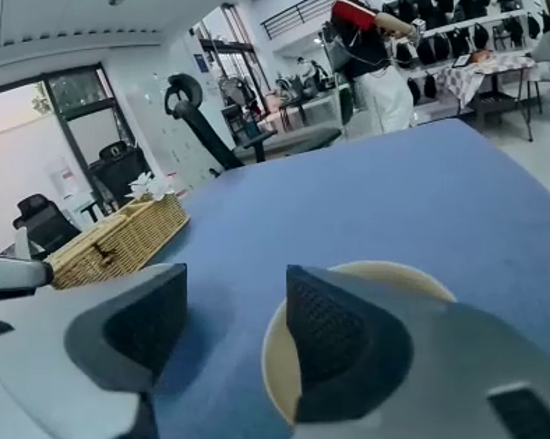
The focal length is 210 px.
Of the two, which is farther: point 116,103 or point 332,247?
point 116,103

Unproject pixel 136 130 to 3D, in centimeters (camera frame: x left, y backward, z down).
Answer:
(213.0, -257.1, -130.6)

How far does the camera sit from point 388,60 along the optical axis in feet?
4.009

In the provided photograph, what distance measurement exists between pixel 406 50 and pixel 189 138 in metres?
3.054

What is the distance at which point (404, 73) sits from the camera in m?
1.693

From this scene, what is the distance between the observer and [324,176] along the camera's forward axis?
1.420 feet

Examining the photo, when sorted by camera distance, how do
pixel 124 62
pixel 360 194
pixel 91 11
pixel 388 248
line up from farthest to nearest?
pixel 124 62
pixel 91 11
pixel 360 194
pixel 388 248

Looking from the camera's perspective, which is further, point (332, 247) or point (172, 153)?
point (172, 153)

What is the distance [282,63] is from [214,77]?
271.7 cm

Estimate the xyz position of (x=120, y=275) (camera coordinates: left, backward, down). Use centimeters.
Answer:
(26.3, -31.6, 11.3)

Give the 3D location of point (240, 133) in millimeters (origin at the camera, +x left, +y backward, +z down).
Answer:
(759, -4519, -1988)

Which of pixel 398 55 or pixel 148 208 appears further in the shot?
pixel 398 55

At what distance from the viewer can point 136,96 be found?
2.247m

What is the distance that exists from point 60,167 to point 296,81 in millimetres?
3574

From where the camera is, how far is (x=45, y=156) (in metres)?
1.654

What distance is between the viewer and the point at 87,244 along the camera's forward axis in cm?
26.0

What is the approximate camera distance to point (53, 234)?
1378 millimetres

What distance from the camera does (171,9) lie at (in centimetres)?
193.2

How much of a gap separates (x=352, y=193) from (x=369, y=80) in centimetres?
152.4

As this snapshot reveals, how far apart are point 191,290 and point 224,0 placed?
404.0 cm

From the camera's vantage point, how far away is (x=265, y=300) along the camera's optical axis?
0.775ft

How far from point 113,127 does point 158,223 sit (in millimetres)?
3371

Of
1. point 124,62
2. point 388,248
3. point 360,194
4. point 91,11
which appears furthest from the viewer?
point 124,62
